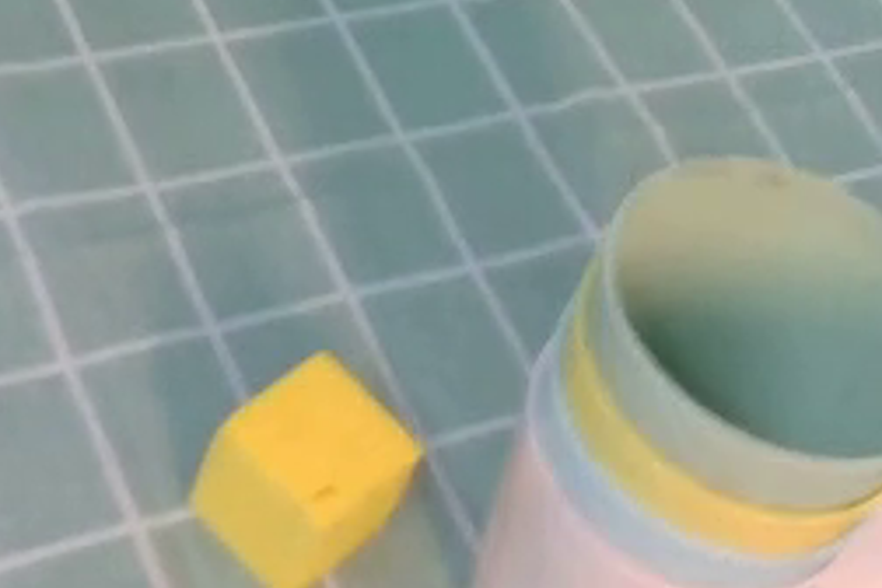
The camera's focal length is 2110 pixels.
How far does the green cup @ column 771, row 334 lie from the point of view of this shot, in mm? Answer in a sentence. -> Seen from the camera, the green cup @ column 771, row 334 lies at a depth of 463mm.
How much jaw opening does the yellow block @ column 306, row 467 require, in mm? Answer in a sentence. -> To grasp the yellow block @ column 306, row 467, the gripper must open about 46mm.
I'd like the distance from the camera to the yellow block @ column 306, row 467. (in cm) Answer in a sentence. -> Looking through the camera, the yellow block @ column 306, row 467 is about 47.1cm away.
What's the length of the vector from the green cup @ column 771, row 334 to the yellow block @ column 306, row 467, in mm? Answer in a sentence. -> The actual distance between the green cup @ column 771, row 334 and the yellow block @ column 306, row 467 is close to 107mm.
